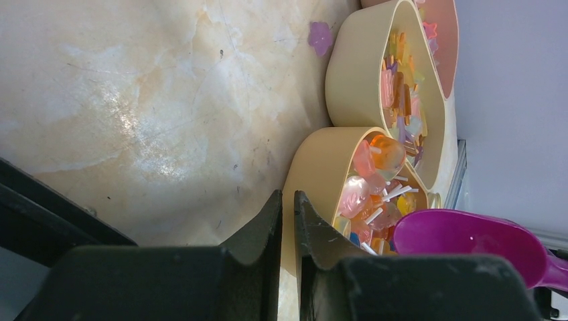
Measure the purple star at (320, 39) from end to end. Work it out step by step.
True size: about 2.1 cm
Endpoints: (320, 22), (320, 56)
Size in the image = 56 - 22 = 34 px
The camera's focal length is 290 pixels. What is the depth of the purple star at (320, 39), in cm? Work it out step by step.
Distance from the camera = focal length * true size / size in the image = 290 * 2.1 / 34 = 17.9 cm
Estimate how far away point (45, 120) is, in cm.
8.7
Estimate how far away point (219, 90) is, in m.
0.14
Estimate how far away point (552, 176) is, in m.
0.62
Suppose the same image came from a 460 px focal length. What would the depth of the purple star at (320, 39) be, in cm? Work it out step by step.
Distance from the camera = focal length * true size / size in the image = 460 * 2.1 / 34 = 28.4 cm
